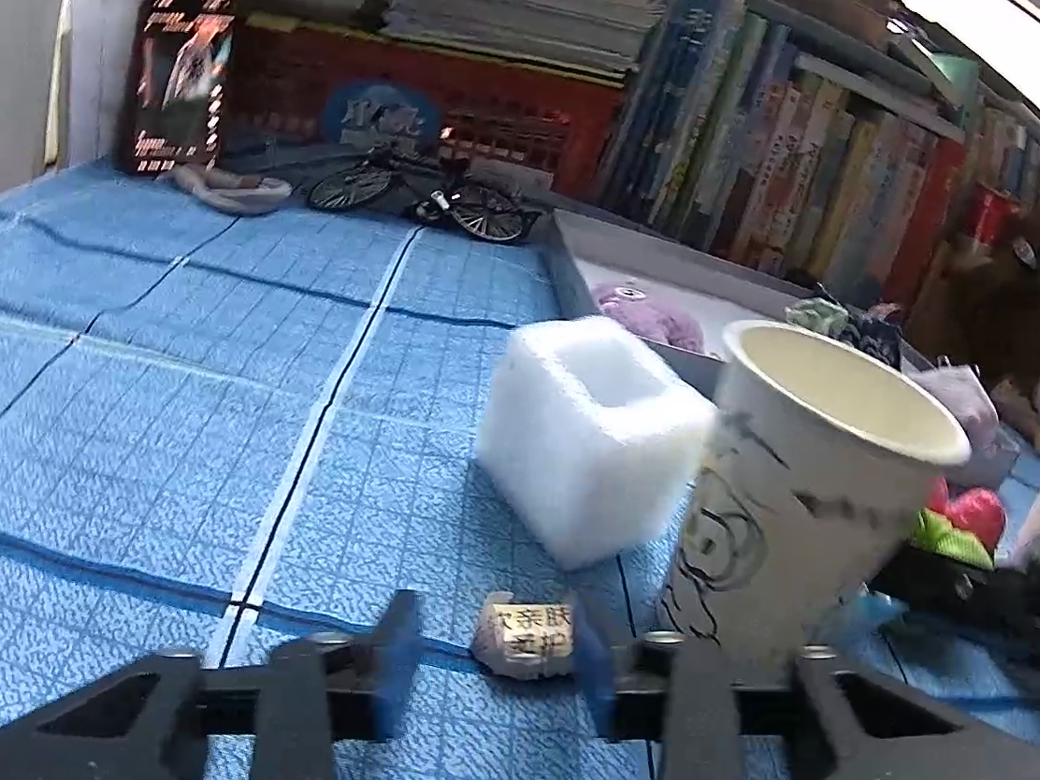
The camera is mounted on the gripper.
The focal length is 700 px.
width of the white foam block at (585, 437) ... 74 millimetres
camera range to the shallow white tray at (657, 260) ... 515 millimetres
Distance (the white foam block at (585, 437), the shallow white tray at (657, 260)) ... 362 millimetres
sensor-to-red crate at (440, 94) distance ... 531 millimetres
